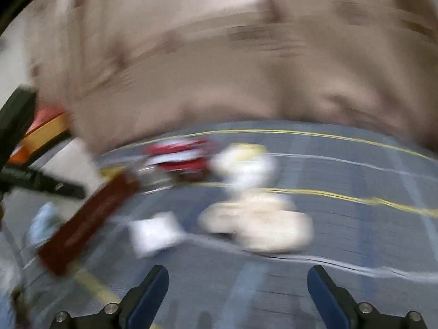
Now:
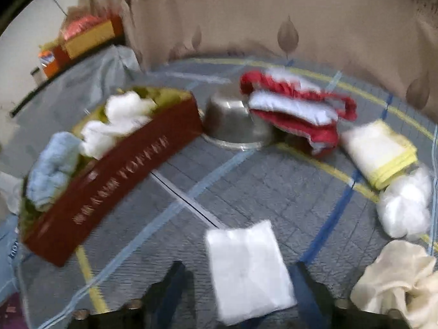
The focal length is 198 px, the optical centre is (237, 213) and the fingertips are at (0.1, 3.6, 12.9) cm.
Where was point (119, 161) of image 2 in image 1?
[89, 211]
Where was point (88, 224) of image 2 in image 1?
[75, 247]
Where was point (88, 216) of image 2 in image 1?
[75, 242]
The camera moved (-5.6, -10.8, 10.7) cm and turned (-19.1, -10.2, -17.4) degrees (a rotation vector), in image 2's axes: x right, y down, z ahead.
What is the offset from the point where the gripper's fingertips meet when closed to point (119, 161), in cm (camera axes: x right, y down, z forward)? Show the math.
In image 1: (89, 211)
Lens distortion: too large to triangulate
Depth by eye ≈ 15.2 cm
Right of the camera ≈ -10.7 cm
Down from the camera ≈ -4.7 cm
From the fingertips = (right, down, depth) - fingertips = (-10.7, -4.7, 15.2) - (0.1, 3.6, 12.9) = (-10.8, -8.3, 2.3) cm
If I closed now, would that point be between the fingertips? no
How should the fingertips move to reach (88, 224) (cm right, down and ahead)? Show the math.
In image 1: (75, 247)
Lens distortion: too large to triangulate
Depth by eye ≈ 14.9 cm
Right of the camera ≈ -14.3 cm
Down from the camera ≈ 1.0 cm
From the fingertips = (right, down, depth) - fingertips = (-14.3, 1.0, 14.9) - (0.1, 3.6, 12.9) = (-14.4, -2.6, 2.0) cm
If I closed now, would that point be between the fingertips? no
